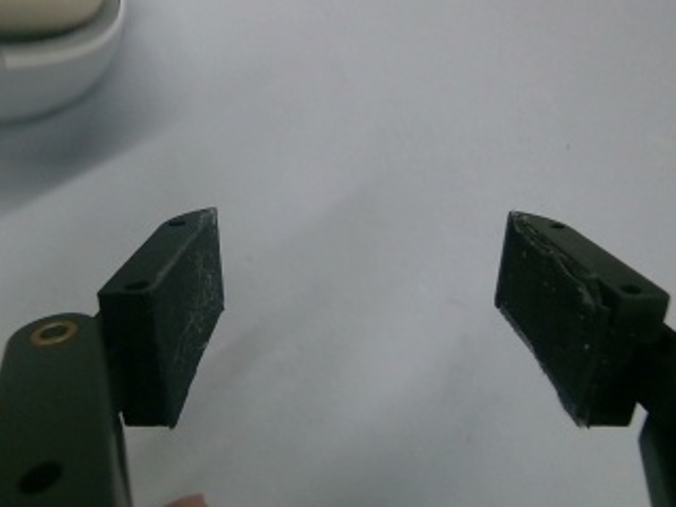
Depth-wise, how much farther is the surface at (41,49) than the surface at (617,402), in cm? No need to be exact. About 5 centimetres.
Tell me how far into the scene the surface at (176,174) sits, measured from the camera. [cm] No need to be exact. The camera is 16 centimetres from the surface at (176,174).
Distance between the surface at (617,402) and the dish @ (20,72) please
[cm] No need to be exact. 17 centimetres
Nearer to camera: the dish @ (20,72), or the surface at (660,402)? That would be the surface at (660,402).
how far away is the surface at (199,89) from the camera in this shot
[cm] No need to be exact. About 18 centimetres from the camera.
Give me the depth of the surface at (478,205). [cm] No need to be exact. Its depth is about 19 centimetres.
